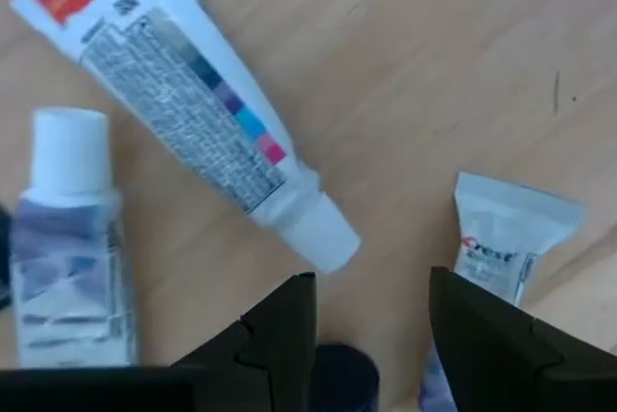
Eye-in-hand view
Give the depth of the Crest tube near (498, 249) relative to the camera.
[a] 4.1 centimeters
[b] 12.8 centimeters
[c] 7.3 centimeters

b

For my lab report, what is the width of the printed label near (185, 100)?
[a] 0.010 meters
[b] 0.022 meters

b

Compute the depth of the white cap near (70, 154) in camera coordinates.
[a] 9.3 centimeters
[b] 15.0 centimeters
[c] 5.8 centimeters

a

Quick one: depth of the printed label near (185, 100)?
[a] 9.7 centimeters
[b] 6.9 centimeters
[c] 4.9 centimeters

a

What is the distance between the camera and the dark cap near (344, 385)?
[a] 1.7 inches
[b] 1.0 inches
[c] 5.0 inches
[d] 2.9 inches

c

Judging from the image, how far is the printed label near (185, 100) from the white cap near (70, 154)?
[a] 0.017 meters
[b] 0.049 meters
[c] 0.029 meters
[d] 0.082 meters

c

